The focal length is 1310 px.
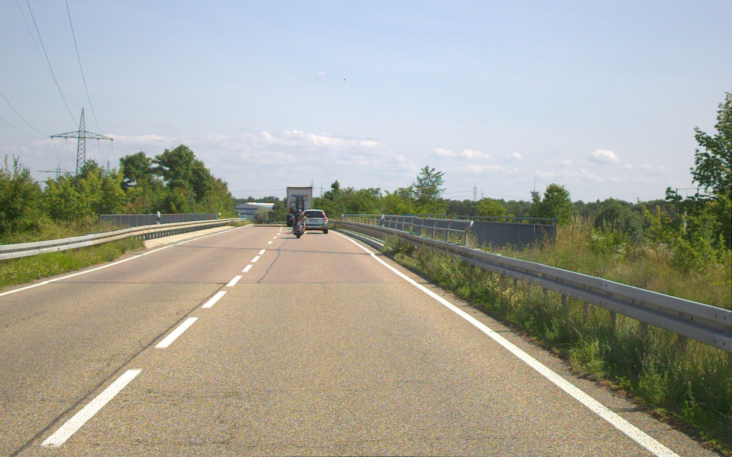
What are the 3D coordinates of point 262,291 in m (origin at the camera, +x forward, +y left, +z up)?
(24.55, 1.90, -1.26)

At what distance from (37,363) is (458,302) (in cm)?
975

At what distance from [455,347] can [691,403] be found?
201 inches

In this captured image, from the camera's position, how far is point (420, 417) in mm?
9665

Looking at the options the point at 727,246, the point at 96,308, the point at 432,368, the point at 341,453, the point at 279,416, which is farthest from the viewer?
the point at 727,246

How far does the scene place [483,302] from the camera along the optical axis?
20476 millimetres

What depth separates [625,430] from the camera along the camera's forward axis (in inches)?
372

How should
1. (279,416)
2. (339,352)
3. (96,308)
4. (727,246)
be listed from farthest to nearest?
(727,246), (96,308), (339,352), (279,416)

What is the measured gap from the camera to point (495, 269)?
23.7 m

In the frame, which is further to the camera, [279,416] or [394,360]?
[394,360]

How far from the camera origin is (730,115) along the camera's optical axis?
3125 cm

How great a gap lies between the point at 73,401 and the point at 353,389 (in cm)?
239

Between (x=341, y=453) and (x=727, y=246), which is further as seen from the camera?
(x=727, y=246)

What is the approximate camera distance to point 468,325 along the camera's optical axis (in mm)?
17278

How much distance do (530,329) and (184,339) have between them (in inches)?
166

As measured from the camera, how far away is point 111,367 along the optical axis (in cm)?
1274

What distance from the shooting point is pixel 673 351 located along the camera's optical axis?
11526 millimetres

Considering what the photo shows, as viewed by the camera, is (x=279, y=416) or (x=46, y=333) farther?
(x=46, y=333)

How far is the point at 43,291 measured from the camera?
24301 mm

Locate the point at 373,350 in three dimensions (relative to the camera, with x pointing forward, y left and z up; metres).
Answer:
(14.39, -0.11, -1.38)

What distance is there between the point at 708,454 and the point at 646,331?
4.72 meters

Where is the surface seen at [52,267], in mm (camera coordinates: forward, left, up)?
(28371, 6762, -944)

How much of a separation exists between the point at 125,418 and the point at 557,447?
3.23 meters
